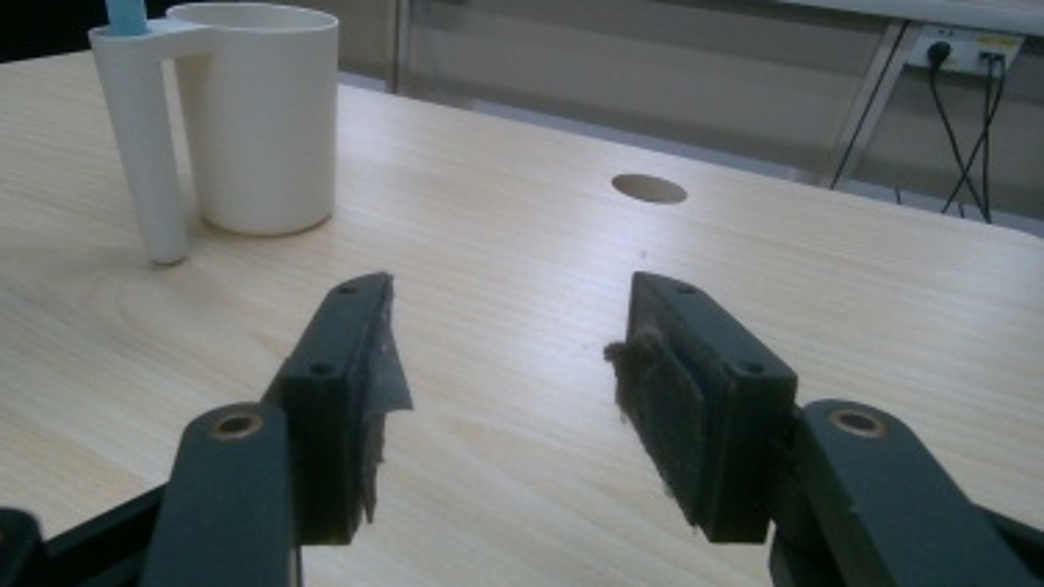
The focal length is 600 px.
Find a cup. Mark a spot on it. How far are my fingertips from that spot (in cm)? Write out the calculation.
Where the fingertips would meet: pixel (503, 314), depth ≈ 11.2 cm
Cup: pixel (250, 51), depth ≈ 24.5 cm
Ahead = object depth - fingertip depth = 24.5 - 11.2 = 13.3 cm
Right of the fingertips ≈ -9.3 cm
Down from the fingertips ≈ -10.0 cm
Total distance = √(ahead² + right² + down²) = √(13.3² + (-9.3)² + (-10.0)²) = 19.1 cm
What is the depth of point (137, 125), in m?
0.229
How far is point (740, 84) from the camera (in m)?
1.439
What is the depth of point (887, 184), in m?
1.419
